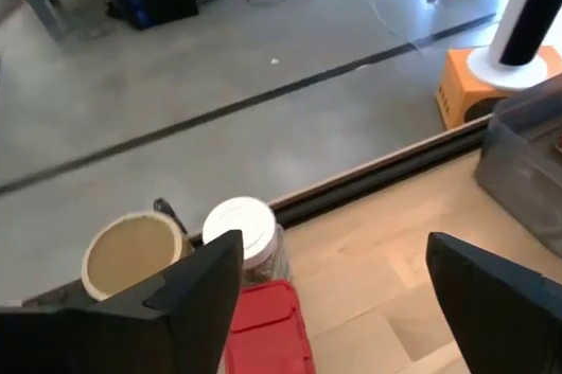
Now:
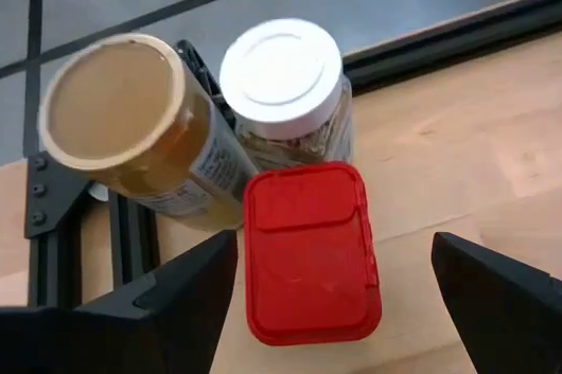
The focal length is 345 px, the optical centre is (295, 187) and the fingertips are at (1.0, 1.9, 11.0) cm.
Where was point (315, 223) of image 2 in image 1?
[267, 321]
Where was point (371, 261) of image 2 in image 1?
[306, 342]
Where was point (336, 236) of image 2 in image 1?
[281, 329]
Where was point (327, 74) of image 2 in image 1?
[267, 229]
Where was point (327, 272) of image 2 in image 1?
[276, 354]
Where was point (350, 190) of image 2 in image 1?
[287, 297]
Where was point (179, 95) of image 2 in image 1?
[179, 247]
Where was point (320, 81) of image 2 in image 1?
[264, 233]
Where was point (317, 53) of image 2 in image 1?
[260, 217]
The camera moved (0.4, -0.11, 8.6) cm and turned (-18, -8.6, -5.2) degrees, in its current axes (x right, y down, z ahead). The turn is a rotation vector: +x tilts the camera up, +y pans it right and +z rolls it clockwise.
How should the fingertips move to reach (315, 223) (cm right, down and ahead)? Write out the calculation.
In image 1: (267, 321)
Lens distortion: small
Without the rotation = (267, 321) rotated by (18, 8.6, 5.2) degrees = (313, 206)
Parallax in y = 206 - 223 = -17 px
Pixels from centre = 206 - 187 = 19 px
Depth = (focal length · move down - pixels from centre · move ahead) / parallax = (345 · (-0.11) - 19 · 8.6) / (-17) = (-37.95 - 163.4) / (-17) = -201.35 / (-17) = 11.8 cm
Right of the camera = (x - centre x) · depth / focal length = (315 - 295) · 11.8 / 345 = 0.7 cm
Down from the camera = (y - centre y) · depth / focal length = (223 - 187) · 11.8 / 345 = 1.2 cm
From the fingertips = (right, down, depth) - fingertips = (0.7, 1.2, 11.8) - (1.0, 1.9, 11.0) = (-0.3, -0.7, 0.8) cm
Between the fingers? maybe
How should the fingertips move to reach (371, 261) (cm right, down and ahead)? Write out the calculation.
In image 1: (306, 342)
Lens distortion: small
Without the rotation = (306, 342) rotated by (18, 8.6, 5.2) degrees = (347, 228)
Parallax in y = 228 - 261 = -33 px
Pixels from centre = 228 - 187 = 41 px
Depth = (focal length · move down - pixels from centre · move ahead) / parallax = (345 · (-0.11) - 41 · 8.6) / (-33) = (-37.95 - 352.6) / (-33) = -390.55 / (-33) = 11.8 cm
Right of the camera = (x - centre x) · depth / focal length = (371 - 295) · 11.8 / 345 = 2.6 cm
Down from the camera = (y - centre y) · depth / focal length = (261 - 187) · 11.8 / 345 = 2.5 cm
From the fingertips = (right, down, depth) - fingertips = (2.6, 2.5, 11.8) - (1.0, 1.9, 11.0) = (1.6, 0.6, 0.8) cm
Between the fingers? maybe
